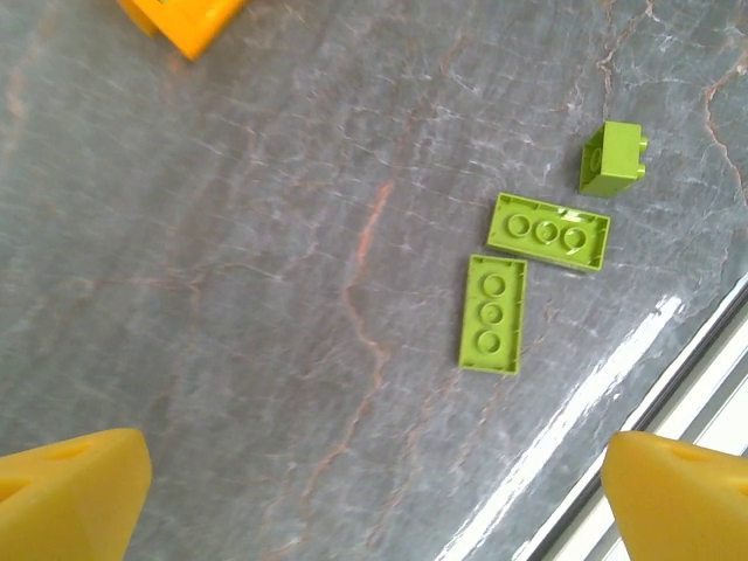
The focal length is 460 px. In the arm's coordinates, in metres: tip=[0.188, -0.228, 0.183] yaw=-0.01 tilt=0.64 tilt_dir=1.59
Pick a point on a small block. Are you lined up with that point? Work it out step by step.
Small block: pixel (614, 158)
Spot straight below the gripper: (385, 398)
Error right in the image ≈ 0.127 m
Error up in the image ≈ 0.125 m
Image right, in the arm's axes = (cos(yaw), sin(yaw)) = (cos(-0.01), sin(-0.01)) = (1.000, -0.010)
Image up, in the arm's axes = (-sin(yaw), cos(yaw)) = (0.010, 1.000)
Move = error right · image right + error up · image up = 0.127 · (1.000, -0.010) + 0.125 · (0.010, 1.000) = (0.128, 0.124) m
Goal = tip + move = (0.188, -0.228) + (0.128, 0.124) = (0.316, -0.104) m
Distance to move = √(0.128² + 0.124²) = 0.178 m
Lined up (within 0.02 m)? 0.178 ≥ 0.02, so no
